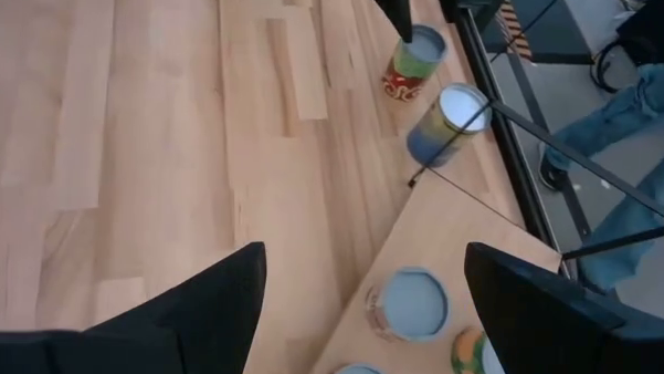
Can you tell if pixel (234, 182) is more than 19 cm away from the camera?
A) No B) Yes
B
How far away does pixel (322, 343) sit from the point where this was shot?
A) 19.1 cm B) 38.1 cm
B
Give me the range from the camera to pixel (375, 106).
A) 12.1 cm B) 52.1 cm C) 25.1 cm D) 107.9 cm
B
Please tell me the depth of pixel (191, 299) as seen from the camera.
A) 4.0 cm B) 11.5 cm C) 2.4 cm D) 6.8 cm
D
